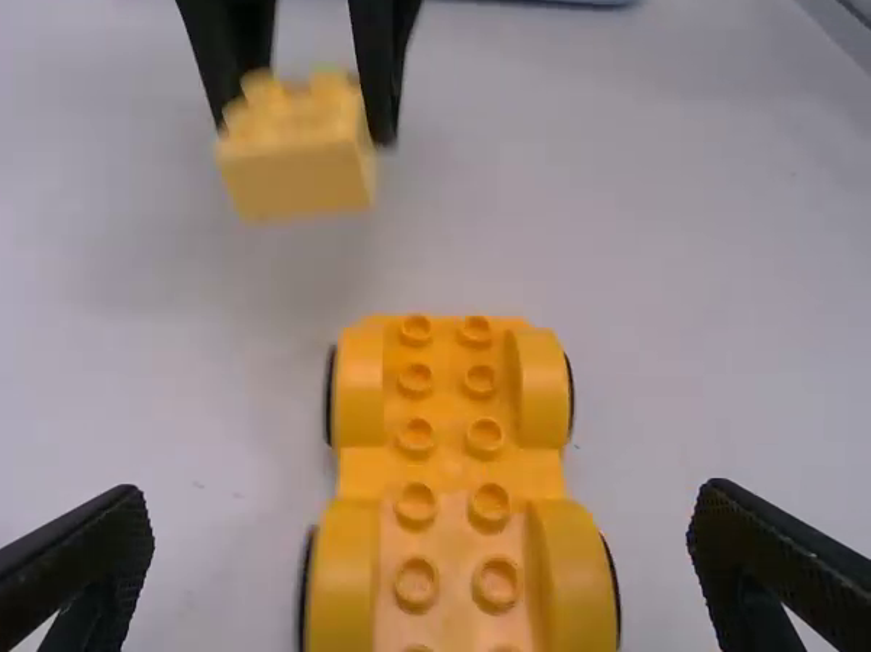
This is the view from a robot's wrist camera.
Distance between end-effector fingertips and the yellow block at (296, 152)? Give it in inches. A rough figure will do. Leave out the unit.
3
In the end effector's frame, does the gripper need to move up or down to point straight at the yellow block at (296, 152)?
up
